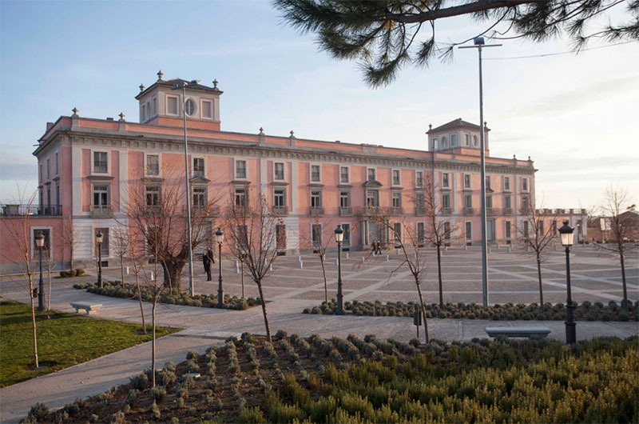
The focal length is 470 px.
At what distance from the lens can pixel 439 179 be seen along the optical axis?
5500cm

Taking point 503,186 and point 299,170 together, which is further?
point 503,186

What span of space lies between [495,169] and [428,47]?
56.7m

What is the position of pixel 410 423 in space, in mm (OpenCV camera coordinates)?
(1099, 2561, 5695)

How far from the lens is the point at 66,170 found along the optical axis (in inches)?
1308

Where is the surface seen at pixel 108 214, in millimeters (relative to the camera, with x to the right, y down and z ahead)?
(-15514, 205, 34500)

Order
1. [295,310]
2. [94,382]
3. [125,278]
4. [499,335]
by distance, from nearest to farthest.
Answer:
[94,382] < [499,335] < [295,310] < [125,278]

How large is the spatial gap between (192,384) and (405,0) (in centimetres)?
759

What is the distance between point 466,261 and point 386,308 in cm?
2201

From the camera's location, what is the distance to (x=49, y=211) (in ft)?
115

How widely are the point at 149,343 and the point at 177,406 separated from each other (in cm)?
526

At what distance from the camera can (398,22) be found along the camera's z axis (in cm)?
807

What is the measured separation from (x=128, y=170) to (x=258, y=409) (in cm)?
3268

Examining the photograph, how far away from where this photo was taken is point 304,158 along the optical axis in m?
45.1

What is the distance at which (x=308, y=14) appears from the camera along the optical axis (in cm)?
714

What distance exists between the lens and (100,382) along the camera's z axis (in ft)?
30.4

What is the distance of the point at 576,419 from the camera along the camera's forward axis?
19.2 ft

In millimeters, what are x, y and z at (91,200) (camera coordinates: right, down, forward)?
(-16503, -838, 34000)

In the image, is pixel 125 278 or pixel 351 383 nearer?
pixel 351 383

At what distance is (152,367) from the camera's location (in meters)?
9.28

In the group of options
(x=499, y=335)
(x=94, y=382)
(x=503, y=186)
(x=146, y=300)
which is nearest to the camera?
(x=94, y=382)

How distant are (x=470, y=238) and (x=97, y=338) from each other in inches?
1988

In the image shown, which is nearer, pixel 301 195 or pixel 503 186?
pixel 301 195
